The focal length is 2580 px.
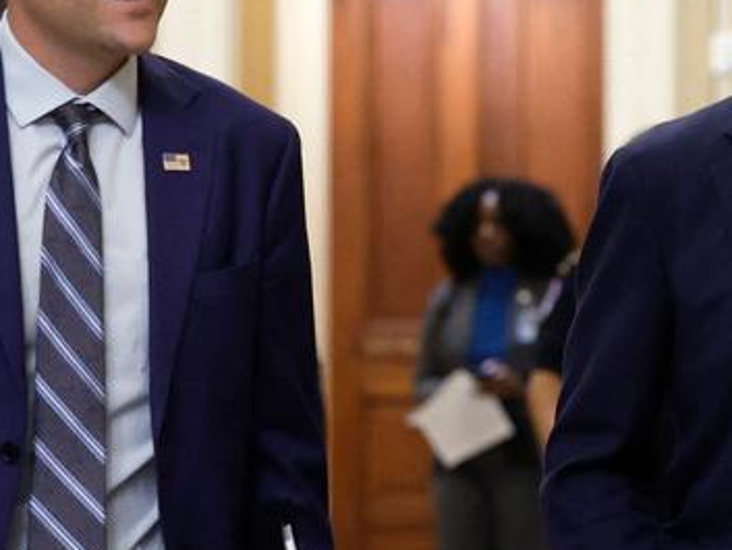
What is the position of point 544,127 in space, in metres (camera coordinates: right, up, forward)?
(0.90, 0.74, 12.99)

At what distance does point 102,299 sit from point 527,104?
33.7 ft

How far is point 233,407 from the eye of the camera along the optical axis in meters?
2.91

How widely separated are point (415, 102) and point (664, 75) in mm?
4931

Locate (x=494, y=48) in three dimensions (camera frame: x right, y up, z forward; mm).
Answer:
(650, 1144, 13049)

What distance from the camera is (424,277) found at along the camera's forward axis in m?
13.0

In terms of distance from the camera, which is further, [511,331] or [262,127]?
[511,331]

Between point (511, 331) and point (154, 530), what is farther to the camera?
point (511, 331)

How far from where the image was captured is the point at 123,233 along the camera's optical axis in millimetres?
2917

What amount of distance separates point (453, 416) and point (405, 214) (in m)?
5.27

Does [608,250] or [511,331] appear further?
[511,331]

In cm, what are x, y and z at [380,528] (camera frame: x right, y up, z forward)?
(7, -127, 1299)

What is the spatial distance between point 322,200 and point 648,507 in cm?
956

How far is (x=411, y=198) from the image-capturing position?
42.8 feet

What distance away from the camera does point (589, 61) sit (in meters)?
13.0

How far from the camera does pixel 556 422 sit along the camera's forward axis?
120 inches

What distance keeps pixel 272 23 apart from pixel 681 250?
9.57 meters

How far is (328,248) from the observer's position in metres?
13.0

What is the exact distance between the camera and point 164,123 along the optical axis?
2.99 m

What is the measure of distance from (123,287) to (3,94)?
273 millimetres

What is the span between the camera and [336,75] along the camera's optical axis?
1302cm
